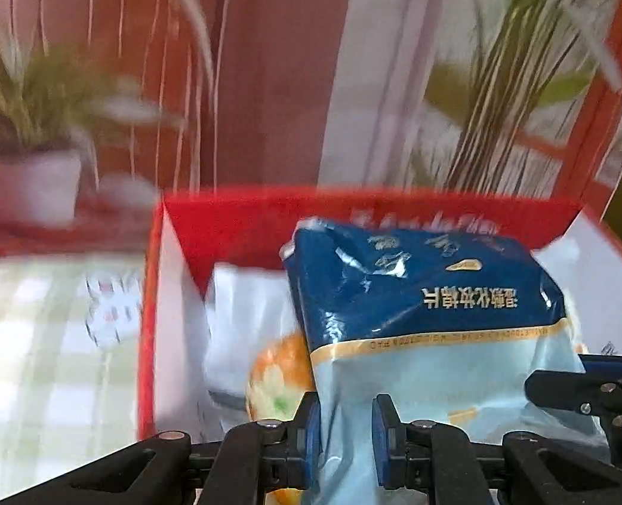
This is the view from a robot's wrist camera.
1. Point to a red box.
(366, 212)
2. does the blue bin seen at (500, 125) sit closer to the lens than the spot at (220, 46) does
Blue bin not visible
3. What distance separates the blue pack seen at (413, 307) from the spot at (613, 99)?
17.0 inches
